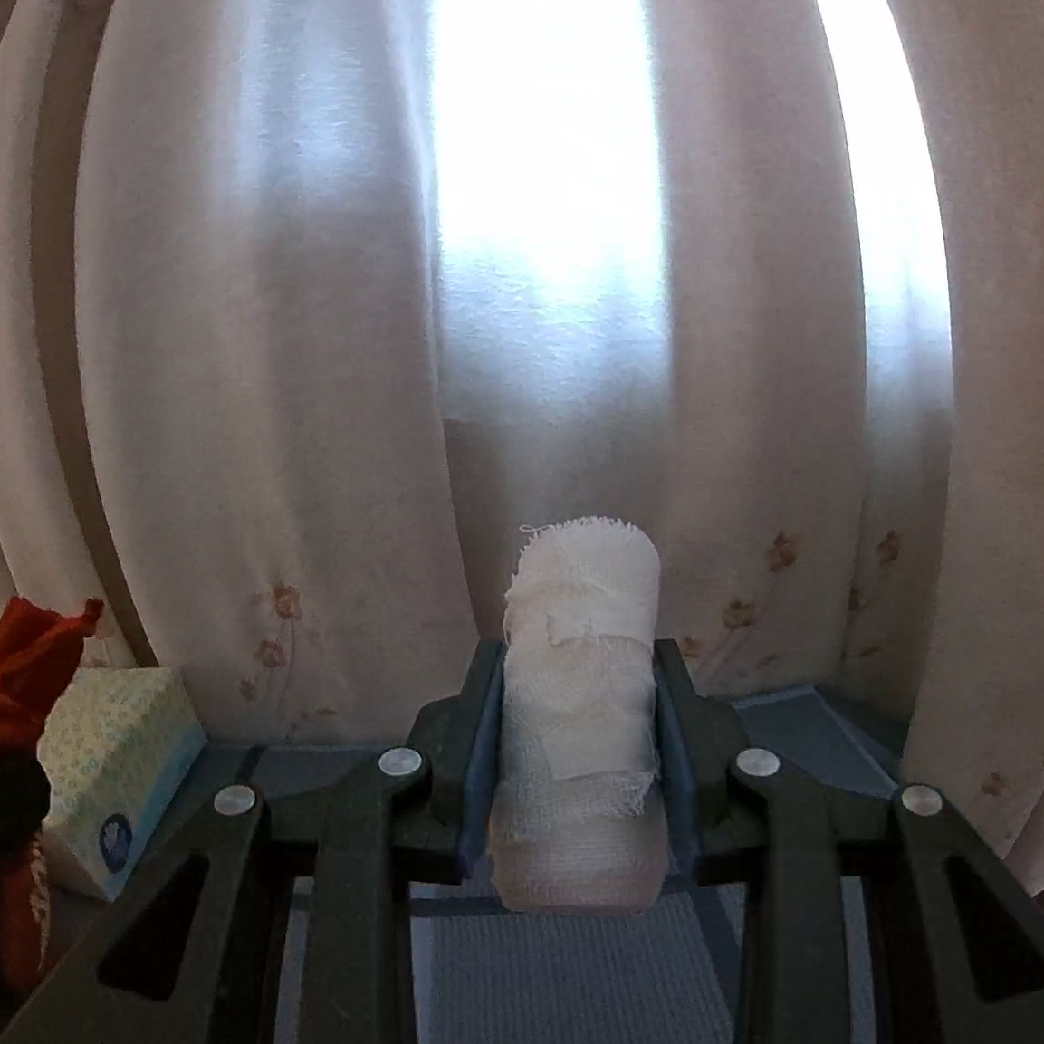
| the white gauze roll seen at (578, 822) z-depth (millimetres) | 84 |
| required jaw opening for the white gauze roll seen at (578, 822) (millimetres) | 28 |
